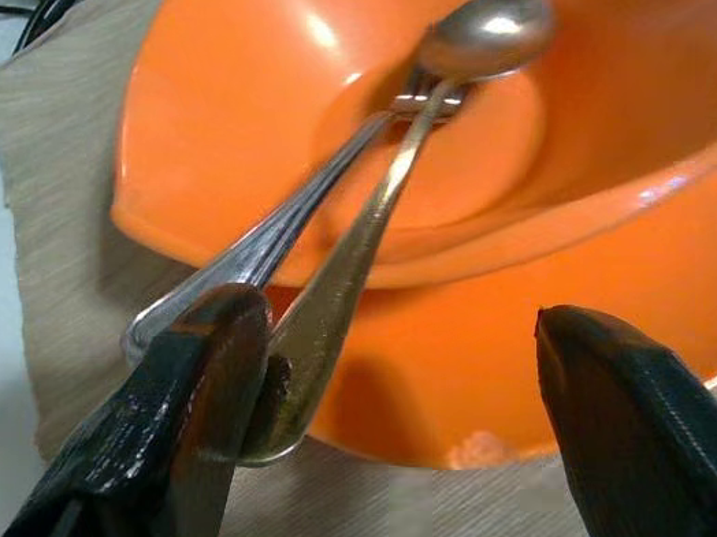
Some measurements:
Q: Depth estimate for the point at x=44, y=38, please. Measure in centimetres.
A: 32.2
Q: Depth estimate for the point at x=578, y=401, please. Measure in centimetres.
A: 8.5
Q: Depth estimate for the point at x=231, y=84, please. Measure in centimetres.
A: 19.6
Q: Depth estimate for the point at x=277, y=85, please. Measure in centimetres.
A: 20.7
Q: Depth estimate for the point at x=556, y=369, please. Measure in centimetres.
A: 9.3
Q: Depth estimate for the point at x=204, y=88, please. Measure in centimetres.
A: 19.0
